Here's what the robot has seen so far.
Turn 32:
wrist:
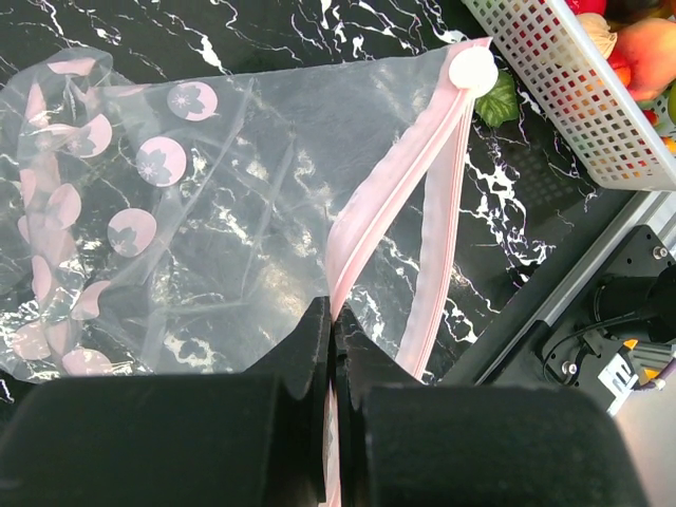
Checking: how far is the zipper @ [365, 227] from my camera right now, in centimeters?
Estimated at 13.3 cm.
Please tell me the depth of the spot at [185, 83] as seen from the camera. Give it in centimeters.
The camera is 34.3 cm from the spot at [185, 83].
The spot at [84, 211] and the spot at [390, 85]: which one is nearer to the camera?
The spot at [84, 211], I think.
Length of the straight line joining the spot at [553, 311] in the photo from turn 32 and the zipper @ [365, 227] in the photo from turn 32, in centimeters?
Just about 36.2 cm.
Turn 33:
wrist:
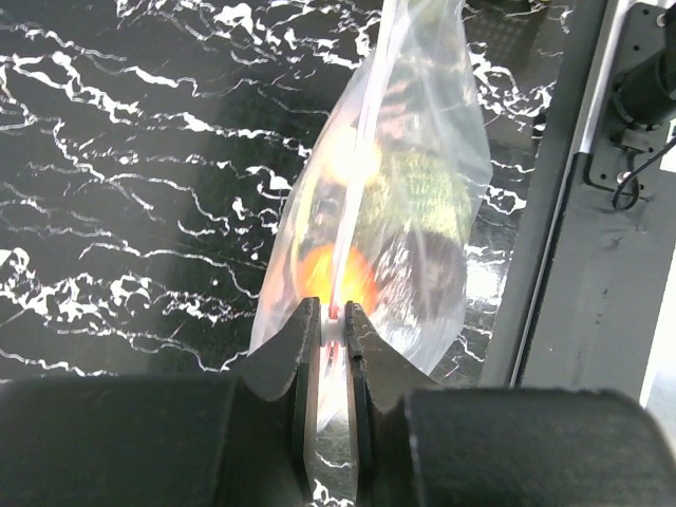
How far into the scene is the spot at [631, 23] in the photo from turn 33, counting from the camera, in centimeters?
About 42.5 cm.
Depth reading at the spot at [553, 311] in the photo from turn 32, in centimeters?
That's 42.0 cm.
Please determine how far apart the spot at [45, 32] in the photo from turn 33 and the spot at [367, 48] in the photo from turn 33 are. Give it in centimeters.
Just about 34.6 cm.
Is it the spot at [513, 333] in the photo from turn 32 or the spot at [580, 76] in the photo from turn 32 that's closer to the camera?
Looks like the spot at [580, 76] in the photo from turn 32.
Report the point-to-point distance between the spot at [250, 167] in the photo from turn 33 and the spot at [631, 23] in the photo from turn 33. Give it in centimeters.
Roughly 42.4 cm.
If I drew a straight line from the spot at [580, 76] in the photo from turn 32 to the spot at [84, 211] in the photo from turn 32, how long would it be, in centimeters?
roughly 42.7 cm
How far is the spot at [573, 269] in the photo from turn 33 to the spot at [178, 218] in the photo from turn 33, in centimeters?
My estimate is 41.5 cm.
